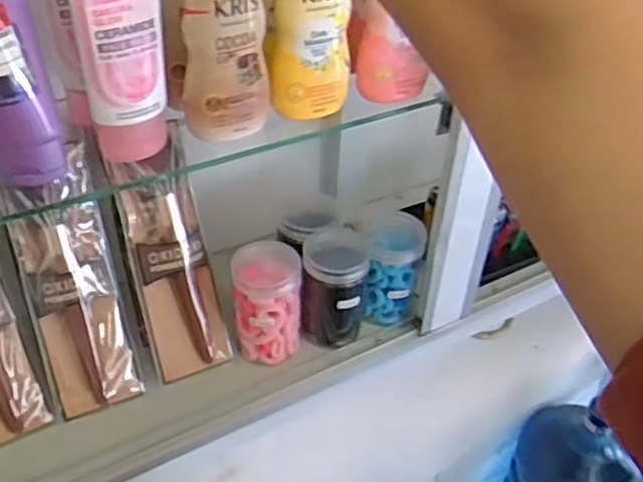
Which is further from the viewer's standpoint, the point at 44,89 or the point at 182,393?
the point at 182,393

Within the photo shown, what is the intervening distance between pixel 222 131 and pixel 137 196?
12.0cm

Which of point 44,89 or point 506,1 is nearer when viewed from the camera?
point 506,1

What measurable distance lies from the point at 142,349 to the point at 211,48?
0.259m

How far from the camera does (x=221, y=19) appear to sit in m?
0.373

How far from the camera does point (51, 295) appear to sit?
49.2 cm

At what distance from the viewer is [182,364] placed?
1.793 feet

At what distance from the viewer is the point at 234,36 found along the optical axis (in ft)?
1.262

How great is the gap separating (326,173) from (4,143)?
35.2 cm

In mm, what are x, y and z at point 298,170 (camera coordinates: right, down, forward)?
(-22, -70, 669)

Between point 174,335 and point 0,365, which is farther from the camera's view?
point 174,335

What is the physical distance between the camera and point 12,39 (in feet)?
1.082

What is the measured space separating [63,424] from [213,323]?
134 mm

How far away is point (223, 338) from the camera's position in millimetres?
556

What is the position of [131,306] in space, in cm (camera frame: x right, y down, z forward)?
(-14.9, 5.1, 52.8)

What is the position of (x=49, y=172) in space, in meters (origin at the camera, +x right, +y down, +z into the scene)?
(-0.156, -0.039, 0.388)

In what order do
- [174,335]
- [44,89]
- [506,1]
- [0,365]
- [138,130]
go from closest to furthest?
[506,1], [44,89], [138,130], [0,365], [174,335]

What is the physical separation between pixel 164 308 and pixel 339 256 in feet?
0.477

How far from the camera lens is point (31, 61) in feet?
1.126

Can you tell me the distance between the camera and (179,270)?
0.529m

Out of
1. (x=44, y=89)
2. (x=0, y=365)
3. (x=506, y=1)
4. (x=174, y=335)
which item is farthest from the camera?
(x=174, y=335)

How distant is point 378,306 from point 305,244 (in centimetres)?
9.4

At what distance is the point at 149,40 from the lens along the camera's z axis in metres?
0.372
